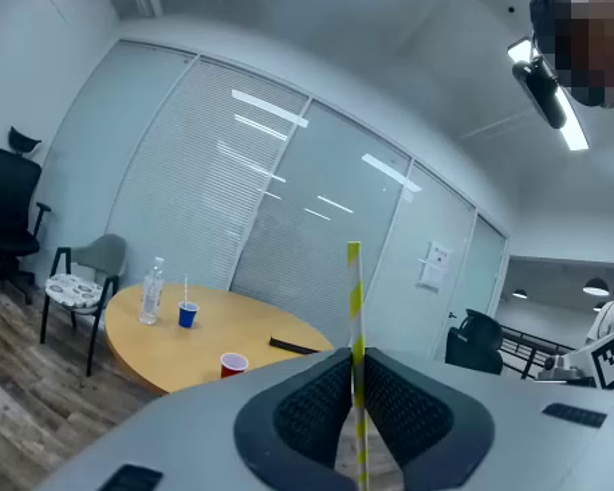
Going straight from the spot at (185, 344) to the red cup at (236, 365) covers 0.22 metres.
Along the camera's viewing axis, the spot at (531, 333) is 3.08 metres out.
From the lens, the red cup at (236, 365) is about 0.52 metres away.
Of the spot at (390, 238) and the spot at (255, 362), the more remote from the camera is the spot at (390, 238).
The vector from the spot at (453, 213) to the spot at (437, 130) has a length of 0.97 metres.
